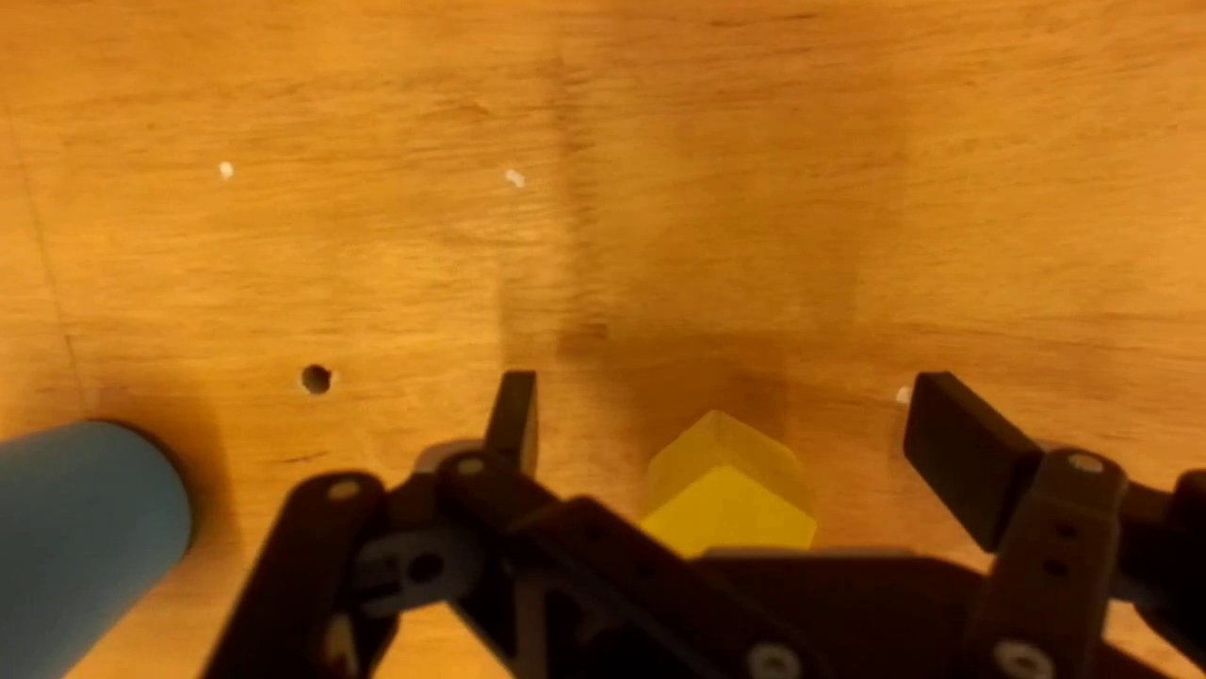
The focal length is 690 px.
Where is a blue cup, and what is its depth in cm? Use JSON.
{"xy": [85, 537], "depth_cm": 17.4}
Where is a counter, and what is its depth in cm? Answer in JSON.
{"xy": [708, 189], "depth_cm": 17.7}
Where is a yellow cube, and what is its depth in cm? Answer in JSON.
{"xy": [731, 505], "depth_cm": 14.4}
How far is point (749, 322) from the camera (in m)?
0.18
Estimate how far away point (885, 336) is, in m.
0.18
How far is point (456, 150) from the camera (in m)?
0.18
